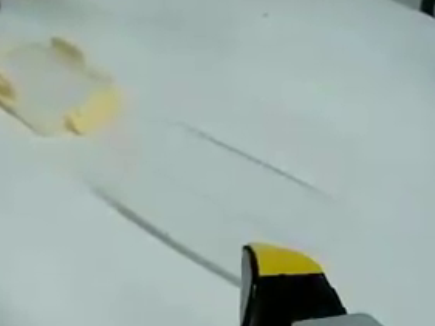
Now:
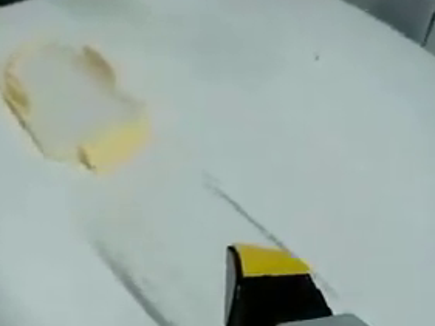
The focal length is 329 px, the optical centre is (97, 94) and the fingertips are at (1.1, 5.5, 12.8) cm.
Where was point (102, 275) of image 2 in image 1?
[103, 212]
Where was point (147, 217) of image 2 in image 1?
[137, 162]
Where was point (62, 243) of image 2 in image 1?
[65, 196]
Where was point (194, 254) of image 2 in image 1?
[186, 185]
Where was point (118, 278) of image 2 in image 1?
[118, 211]
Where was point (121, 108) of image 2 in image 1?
[95, 84]
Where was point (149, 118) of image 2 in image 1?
[121, 88]
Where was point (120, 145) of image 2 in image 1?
[101, 113]
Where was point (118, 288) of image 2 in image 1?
[119, 219]
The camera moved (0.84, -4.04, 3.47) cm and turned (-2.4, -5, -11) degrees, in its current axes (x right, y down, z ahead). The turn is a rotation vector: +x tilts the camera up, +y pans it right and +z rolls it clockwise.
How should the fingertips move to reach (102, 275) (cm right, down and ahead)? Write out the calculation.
Match in image 1: (103, 212)
Lens distortion: too large to triangulate
Estimated depth ≈ 19.5 cm
Right of the camera ≈ 0.4 cm
Down from the camera ≈ 12.1 cm
Offset = (right, down, depth) - fingertips = (0.4, 12.1, 19.5) - (1.1, 5.5, 12.8) = (-0.7, 6.6, 6.7) cm
Would closing now pinch that exact spot? no
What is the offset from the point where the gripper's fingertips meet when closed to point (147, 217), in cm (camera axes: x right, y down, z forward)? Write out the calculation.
Match in image 1: (137, 162)
Lens distortion: too large to triangulate
Estimated depth ≈ 23.5 cm
Right of the camera ≈ 3.8 cm
Down from the camera ≈ 9.3 cm
Offset = (right, down, depth) - fingertips = (3.8, 9.3, 23.5) - (1.1, 5.5, 12.8) = (2.7, 3.8, 10.7) cm
Would closing now pinch that exact spot? no
